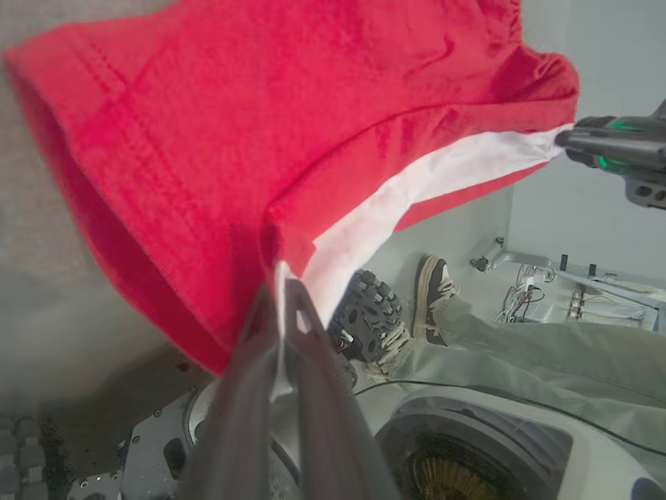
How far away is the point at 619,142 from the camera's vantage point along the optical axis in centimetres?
33.1

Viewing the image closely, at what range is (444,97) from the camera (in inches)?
9.48

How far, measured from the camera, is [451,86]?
0.797 ft

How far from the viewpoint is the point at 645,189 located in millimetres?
326
